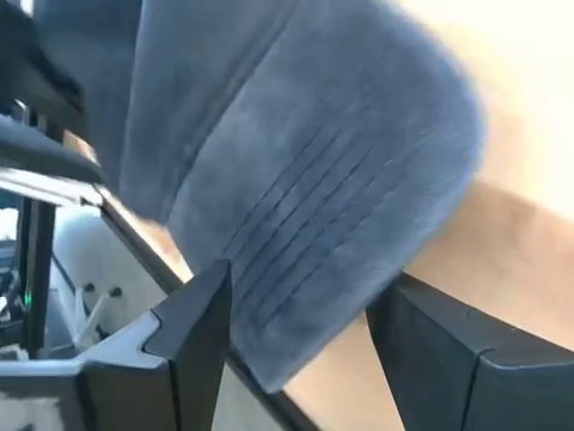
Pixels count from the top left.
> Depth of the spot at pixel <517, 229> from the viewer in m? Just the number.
0.134
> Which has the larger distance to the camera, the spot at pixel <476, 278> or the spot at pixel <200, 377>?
spot at pixel <476, 278>
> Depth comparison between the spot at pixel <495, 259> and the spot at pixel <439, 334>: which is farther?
spot at pixel <495, 259>
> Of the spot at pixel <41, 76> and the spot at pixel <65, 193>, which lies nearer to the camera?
spot at pixel <41, 76>
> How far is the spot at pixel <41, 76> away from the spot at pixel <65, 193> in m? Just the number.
0.216
